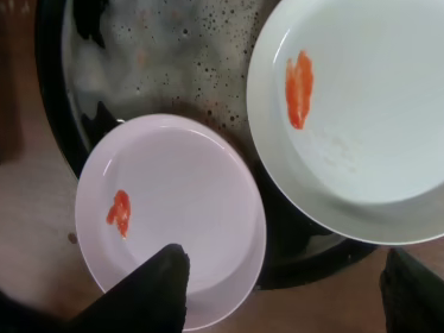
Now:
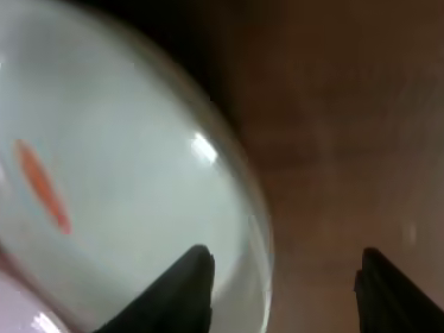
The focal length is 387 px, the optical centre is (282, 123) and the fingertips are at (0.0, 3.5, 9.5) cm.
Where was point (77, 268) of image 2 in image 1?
[291, 158]
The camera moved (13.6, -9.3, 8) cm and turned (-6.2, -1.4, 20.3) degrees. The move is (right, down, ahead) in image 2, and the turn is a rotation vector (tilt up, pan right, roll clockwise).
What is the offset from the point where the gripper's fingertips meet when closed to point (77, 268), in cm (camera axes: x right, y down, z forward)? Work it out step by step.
In image 1: (291, 158)
Lens distortion: small
Without the rotation = (291, 158) rotated by (6.2, 1.4, -20.3) degrees = (304, 110)
Shift in x = 304 - 77 = 227 px
Pixels from centre = 304 - 282 = 22 px
Depth = (focal length * move right - pixels from centre * move ahead) / shift = (387 * 13.6 - 22 * 8) / 227 = (5263.2 - 176) / 227 = 5087.2 / 227 = 22.4 cm
Right of the camera ≈ -12.0 cm
Down from the camera ≈ 8.5 cm
Offset = (right, down, depth) - fingertips = (-12.0, 8.5, 22.4) - (0.0, 3.5, 9.5) = (-12.0, 5.0, 12.9) cm
Between the fingers? no
